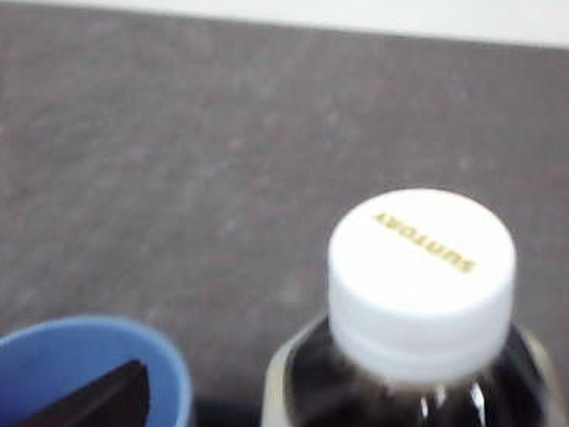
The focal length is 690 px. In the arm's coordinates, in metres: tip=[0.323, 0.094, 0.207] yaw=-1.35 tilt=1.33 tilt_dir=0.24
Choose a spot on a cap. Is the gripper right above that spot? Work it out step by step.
Cap: pixel (423, 258)
Going straight down, the gripper lands at: (389, 380)
Offset right in the image ~ 0.007 m
Offset up in the image ~ 0.003 m
Image right, in the arm's axes = (cos(yaw), sin(yaw)) = (cos(-1.35), sin(-1.35)) = (0.219, -0.976)
Image up, in the arm's axes = (-sin(yaw), cos(yaw)) = (0.976, 0.219)
Move = offset right * image right + offset up * image up = 0.007 * (0.219, -0.976) + 0.003 * (0.976, 0.219) = (0.004, -0.006) m
Target = tip + move = (0.323, 0.094) + (0.004, -0.006) = (0.327, 0.088) m
Distance to move = sqrt(0.004**2 + (-0.006)**2) = 0.007 m
Lined up (within 0.02 m)? 0.007 < 0.02, so yes
